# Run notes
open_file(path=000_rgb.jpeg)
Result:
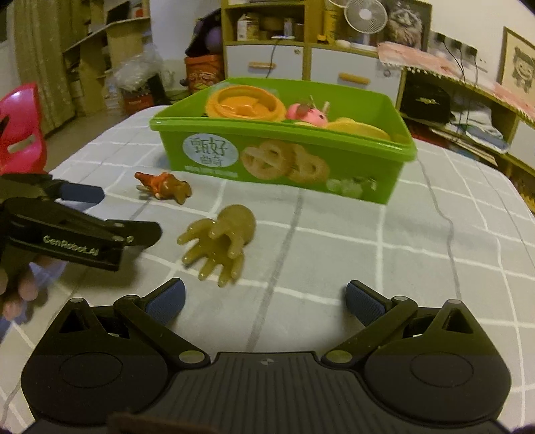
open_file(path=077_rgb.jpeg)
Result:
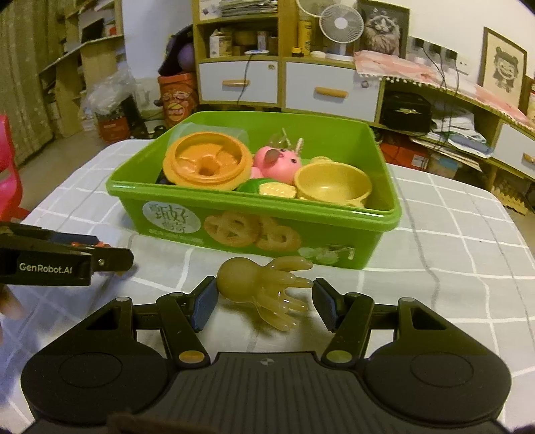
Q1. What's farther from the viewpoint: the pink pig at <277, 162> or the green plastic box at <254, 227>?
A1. The pink pig is further.

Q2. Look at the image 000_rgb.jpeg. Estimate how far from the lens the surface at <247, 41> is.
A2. I'd estimate 0.846 meters.

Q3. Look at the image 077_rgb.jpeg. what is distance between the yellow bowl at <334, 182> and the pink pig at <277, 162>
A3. About 0.069 meters.

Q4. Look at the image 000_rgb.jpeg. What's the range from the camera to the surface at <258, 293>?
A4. The surface at <258, 293> sits about 0.150 meters away.

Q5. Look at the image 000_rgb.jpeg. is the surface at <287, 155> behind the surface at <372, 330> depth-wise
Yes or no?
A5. yes

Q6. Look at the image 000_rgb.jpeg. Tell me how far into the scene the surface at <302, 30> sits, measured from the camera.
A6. 0.817 meters, roughly.

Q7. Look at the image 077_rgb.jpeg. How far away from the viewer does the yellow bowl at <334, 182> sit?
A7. Roughly 0.266 meters.

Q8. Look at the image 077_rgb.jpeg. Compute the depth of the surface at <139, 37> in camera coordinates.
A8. Close to 1.092 meters.

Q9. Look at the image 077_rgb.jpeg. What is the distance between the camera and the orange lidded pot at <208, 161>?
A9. Approximately 0.232 meters.

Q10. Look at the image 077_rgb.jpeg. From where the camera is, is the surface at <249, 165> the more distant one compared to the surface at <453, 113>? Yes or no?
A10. no

